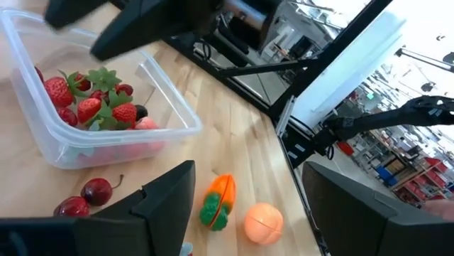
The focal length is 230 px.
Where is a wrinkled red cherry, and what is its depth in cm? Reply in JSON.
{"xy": [73, 207], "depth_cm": 17.9}
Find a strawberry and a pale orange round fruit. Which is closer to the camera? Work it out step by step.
Strawberry: at (67, 114), depth ≈ 22.9 cm
Pale orange round fruit: at (264, 220), depth ≈ 29.7 cm
Comparison: 22.9 < 29.7
Closer to the camera: strawberry
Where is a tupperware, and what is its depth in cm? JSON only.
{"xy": [74, 148], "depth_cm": 20.0}
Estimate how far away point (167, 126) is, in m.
0.339
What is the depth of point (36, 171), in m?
0.193
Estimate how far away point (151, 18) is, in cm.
13.0
